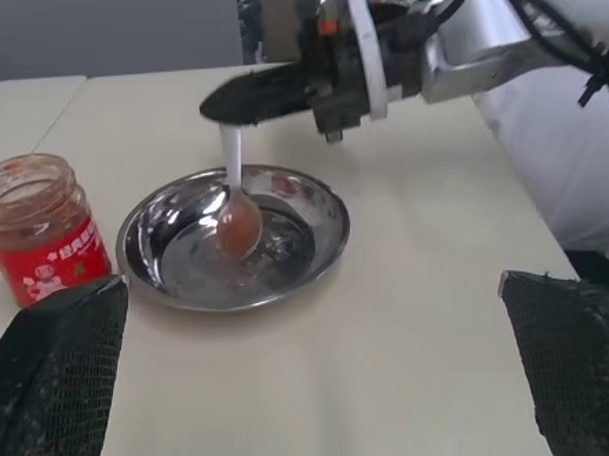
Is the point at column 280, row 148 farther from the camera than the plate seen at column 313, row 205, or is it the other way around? the point at column 280, row 148
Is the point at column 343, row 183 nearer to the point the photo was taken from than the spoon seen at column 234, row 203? no
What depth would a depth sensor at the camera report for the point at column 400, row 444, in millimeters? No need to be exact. 235 millimeters
